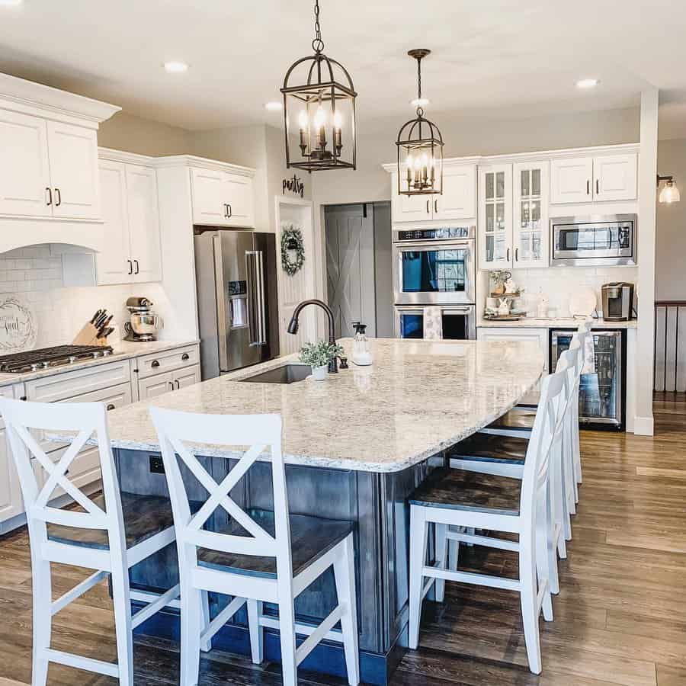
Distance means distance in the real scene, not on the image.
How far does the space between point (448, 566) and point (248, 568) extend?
4.18 ft

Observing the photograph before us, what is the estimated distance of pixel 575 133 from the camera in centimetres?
609

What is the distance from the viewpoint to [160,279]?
18.4 feet

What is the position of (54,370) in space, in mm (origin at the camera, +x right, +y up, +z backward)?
(-1735, -167, -4105)

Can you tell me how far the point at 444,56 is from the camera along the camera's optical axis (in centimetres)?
432

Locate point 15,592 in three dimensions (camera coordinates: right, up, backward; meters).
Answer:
(-1.53, -1.17, -3.20)

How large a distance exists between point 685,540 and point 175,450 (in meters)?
2.81

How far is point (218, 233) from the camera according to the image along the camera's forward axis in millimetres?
5469

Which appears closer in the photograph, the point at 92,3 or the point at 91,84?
the point at 92,3

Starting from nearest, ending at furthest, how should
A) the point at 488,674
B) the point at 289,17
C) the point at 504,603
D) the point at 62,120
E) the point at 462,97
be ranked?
the point at 488,674, the point at 504,603, the point at 289,17, the point at 62,120, the point at 462,97

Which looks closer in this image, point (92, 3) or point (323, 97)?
point (323, 97)

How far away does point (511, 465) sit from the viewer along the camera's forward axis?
2906 mm

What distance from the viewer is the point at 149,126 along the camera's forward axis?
595 cm

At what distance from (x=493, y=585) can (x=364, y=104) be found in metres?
4.26

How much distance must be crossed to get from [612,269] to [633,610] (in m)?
3.85

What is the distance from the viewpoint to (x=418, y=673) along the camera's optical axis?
8.13 ft

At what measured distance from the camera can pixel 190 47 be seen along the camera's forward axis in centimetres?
402

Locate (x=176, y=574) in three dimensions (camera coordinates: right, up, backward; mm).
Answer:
(-661, -918, -2707)

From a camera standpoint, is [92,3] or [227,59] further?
[227,59]

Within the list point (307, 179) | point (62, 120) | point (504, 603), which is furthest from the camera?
point (307, 179)

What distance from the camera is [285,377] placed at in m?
4.06

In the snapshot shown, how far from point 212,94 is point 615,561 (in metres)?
4.16

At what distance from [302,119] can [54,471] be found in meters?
1.53
